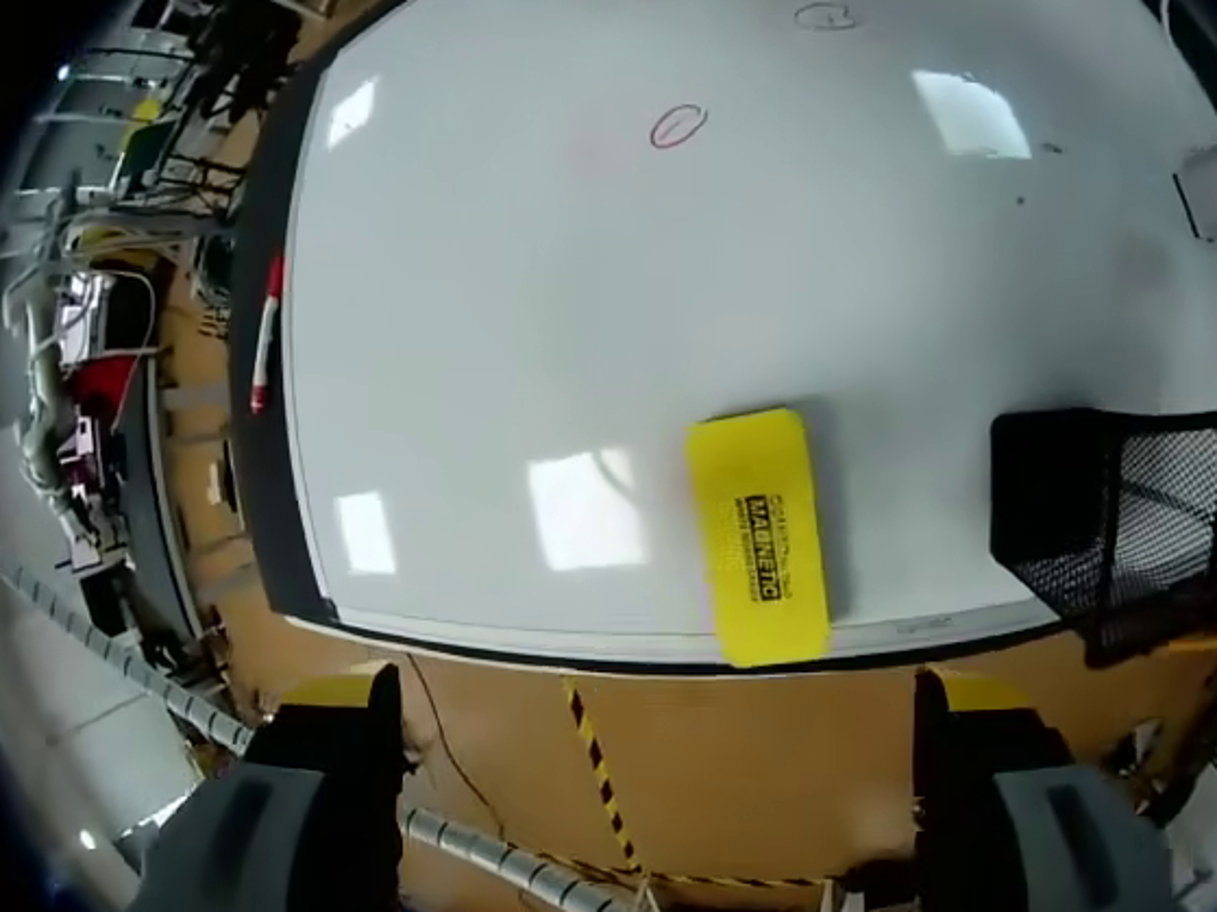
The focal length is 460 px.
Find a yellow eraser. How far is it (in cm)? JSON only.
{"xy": [750, 464], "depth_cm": 17.8}
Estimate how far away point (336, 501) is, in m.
0.287
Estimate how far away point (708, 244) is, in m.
0.192
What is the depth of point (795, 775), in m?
1.083
